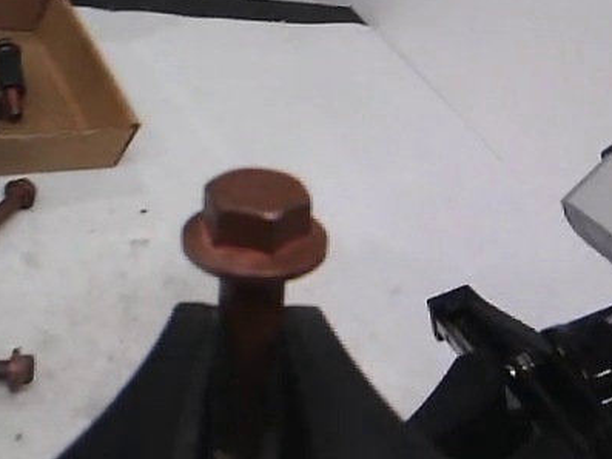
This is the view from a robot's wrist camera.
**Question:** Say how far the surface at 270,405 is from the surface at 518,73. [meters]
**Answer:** 0.765 m

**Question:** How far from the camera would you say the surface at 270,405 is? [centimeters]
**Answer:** 11.3 cm

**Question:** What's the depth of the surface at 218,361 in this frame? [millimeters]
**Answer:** 110 mm

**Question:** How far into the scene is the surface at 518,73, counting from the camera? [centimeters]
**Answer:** 81.7 cm

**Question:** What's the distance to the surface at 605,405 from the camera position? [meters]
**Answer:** 0.235 m

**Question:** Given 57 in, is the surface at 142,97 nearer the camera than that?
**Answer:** yes

